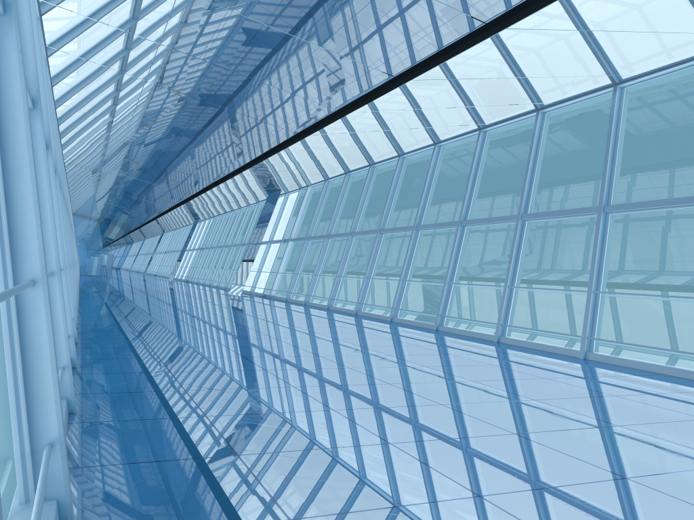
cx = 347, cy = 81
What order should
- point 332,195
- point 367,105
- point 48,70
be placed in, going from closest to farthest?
point 367,105, point 48,70, point 332,195

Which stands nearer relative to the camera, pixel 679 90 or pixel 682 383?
pixel 682 383

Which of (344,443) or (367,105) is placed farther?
(367,105)

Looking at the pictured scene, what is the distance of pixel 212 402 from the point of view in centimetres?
464

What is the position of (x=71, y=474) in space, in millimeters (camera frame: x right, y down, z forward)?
(-1411, 2014, 2939)

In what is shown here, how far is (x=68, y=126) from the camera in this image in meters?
15.2

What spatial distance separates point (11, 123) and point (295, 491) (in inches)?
89.4

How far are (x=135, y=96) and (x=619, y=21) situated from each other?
8751 millimetres

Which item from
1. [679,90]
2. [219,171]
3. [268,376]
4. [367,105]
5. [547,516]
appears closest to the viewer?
[547,516]

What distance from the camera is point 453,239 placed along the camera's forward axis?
4063 centimetres

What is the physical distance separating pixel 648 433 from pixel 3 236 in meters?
43.9

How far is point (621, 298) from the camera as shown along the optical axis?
46706 mm

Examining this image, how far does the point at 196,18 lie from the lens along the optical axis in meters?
7.40

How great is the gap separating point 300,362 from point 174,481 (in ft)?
13.8

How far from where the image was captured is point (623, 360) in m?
7.86

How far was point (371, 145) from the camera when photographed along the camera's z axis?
549 inches

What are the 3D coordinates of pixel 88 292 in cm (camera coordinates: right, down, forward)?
(-918, 749, 2037)

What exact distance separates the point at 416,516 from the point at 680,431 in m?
2.94

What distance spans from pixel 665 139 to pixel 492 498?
5746 centimetres

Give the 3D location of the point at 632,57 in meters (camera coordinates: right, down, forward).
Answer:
(4.13, -0.34, 8.29)

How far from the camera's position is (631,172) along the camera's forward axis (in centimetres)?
5099

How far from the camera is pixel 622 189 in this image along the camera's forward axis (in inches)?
1974

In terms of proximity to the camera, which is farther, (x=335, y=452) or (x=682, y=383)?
(x=682, y=383)
